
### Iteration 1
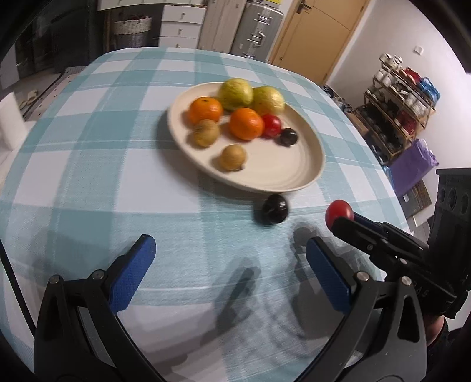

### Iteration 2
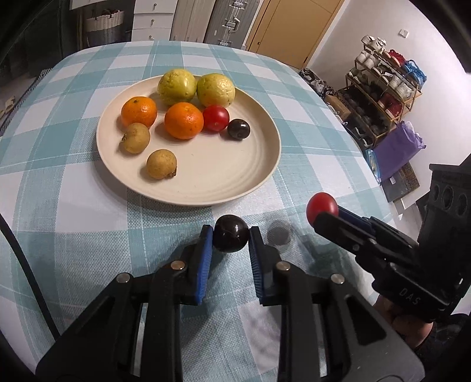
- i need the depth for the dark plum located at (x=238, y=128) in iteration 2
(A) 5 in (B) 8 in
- (B) 8 in
